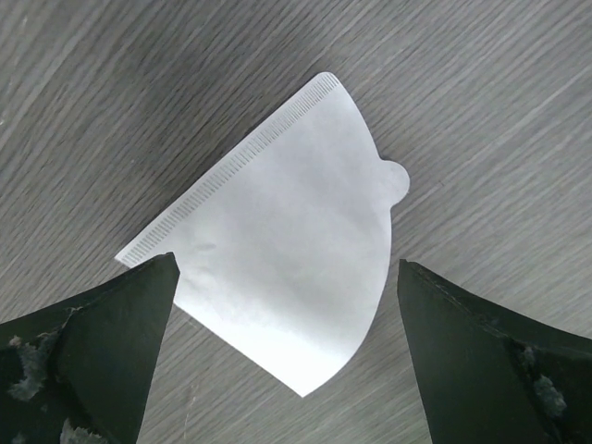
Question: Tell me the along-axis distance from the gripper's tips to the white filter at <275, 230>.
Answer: 2.4 cm

